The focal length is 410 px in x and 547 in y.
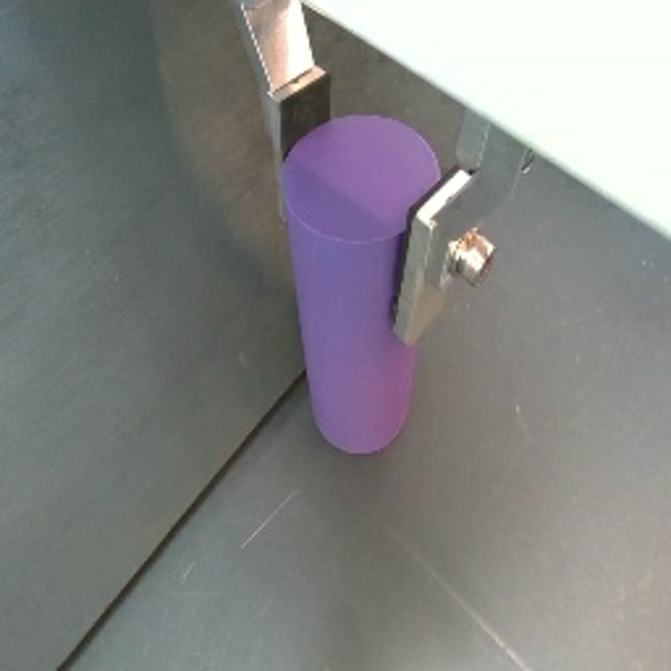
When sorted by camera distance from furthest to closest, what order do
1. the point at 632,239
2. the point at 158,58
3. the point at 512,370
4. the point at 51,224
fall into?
the point at 632,239 → the point at 512,370 → the point at 158,58 → the point at 51,224

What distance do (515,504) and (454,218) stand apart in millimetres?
116

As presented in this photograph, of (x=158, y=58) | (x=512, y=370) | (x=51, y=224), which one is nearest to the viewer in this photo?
(x=51, y=224)

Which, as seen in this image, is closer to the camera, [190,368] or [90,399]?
[90,399]

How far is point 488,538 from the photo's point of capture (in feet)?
0.569

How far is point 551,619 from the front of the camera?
15.8 centimetres

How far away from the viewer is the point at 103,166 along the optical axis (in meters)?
0.160

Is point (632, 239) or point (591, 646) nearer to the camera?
point (591, 646)

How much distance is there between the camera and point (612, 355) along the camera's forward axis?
0.214m

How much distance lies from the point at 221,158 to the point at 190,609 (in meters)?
0.145

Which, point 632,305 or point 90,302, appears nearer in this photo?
point 90,302

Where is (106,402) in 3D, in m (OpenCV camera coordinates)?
(-0.087, 0.019, 0.160)

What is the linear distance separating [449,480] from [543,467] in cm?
4.4

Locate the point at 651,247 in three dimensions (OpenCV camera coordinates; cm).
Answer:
(19.8, -4.2, 24.9)

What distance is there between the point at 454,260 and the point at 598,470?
12.6 cm

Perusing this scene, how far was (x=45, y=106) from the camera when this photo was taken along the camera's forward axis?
0.150 m

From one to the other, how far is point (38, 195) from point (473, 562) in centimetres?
20.0

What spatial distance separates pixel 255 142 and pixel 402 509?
144 mm

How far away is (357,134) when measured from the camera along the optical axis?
147mm

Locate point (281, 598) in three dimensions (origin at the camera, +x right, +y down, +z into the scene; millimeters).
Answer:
(-19, 79, 166)

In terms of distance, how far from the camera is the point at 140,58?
0.168 meters

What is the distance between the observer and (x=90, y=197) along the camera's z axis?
15.8 centimetres

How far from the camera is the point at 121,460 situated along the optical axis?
0.162 metres
